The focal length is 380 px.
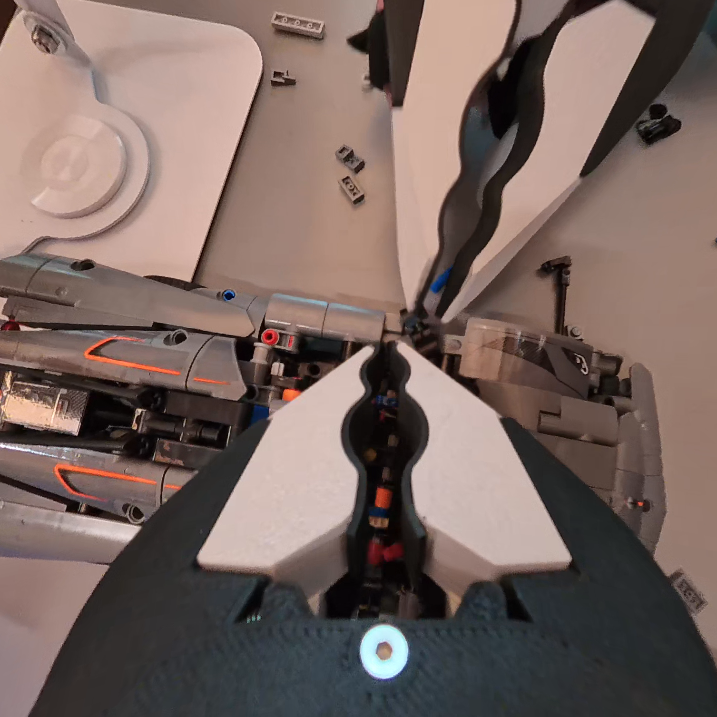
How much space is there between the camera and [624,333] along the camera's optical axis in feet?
0.623

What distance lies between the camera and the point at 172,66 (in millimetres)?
257

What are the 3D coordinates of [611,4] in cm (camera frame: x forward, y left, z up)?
(10.8, -7.1, 9.6)

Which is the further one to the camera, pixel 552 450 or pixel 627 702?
pixel 552 450

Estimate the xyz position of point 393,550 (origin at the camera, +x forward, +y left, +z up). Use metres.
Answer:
(0.134, -0.014, -0.071)

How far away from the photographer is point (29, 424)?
142 mm

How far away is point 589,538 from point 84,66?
0.346m

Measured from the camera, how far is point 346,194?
22.8 centimetres

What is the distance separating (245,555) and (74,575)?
0.662 ft

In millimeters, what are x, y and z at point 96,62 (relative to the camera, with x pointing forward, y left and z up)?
(264, 157, 178)

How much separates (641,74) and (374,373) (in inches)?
4.62

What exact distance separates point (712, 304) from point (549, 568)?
0.687 ft

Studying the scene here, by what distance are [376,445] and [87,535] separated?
11.0 cm

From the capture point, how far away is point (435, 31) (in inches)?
4.39

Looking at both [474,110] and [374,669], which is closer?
[374,669]

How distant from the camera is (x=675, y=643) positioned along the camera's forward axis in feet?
0.154

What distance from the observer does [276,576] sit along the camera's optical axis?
6.1cm

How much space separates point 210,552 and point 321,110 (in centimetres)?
25.0

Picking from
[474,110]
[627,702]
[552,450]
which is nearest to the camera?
[627,702]

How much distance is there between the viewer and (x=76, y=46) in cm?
24.9

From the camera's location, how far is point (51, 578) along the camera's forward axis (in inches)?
7.96

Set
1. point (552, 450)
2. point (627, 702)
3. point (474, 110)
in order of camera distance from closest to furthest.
point (627, 702) → point (552, 450) → point (474, 110)
